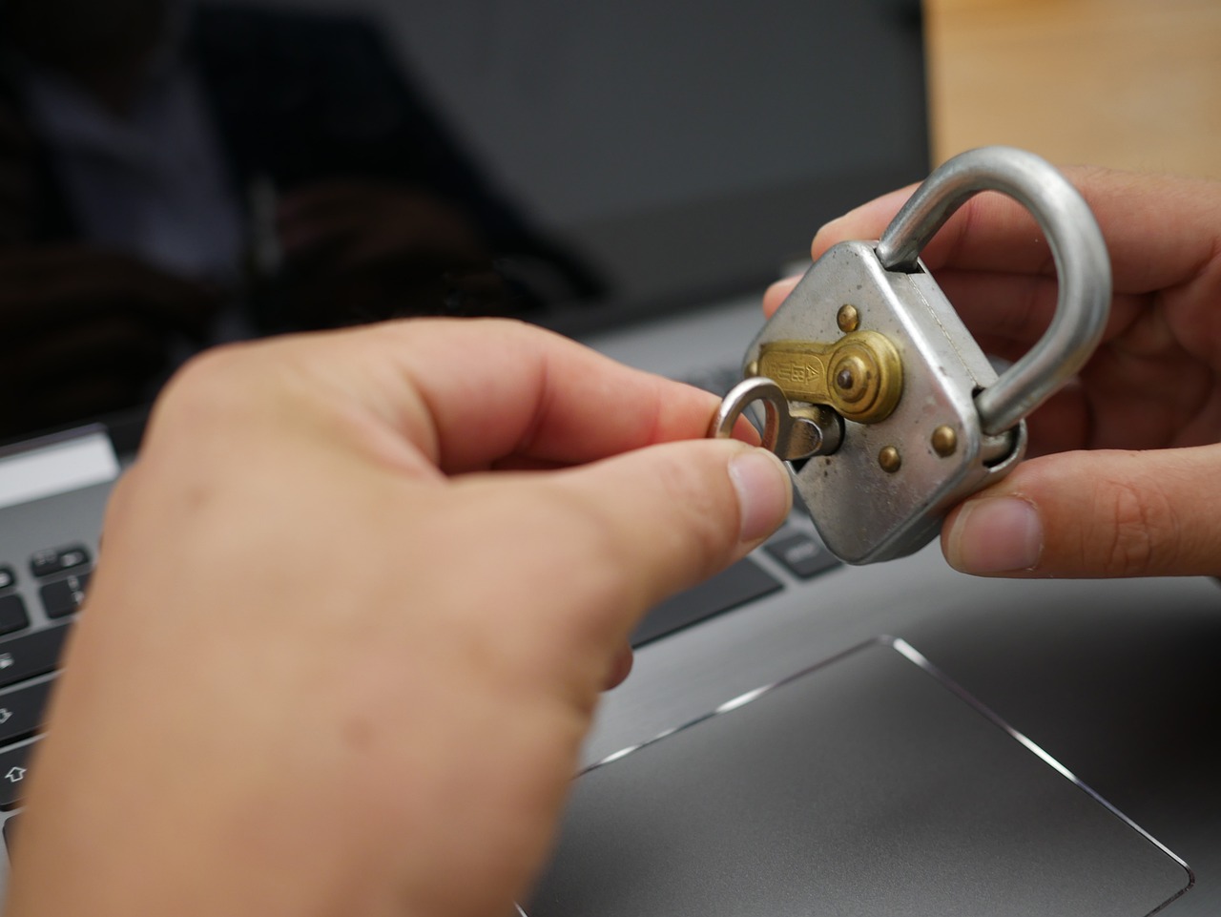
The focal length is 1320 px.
Tell which is farther away: pixel (920,769) or pixel (393,602). Format: JSON
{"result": "pixel (920,769)"}

Which would the camera see as farther away: the padlock body at (924,415) or pixel (132,656)? Format: JSON
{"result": "padlock body at (924,415)"}

camera to the padlock at (915,363) distance pls
Use centimeters. Round it. Format: JSON
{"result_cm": 20}

is pixel (917,500) further away than 30 cm from cam
Format: JSON
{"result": false}

Give me the direct distance from the padlock at (915,363) to pixel (920,769). Use centimeters. Round it. Format: JSON
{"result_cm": 7}

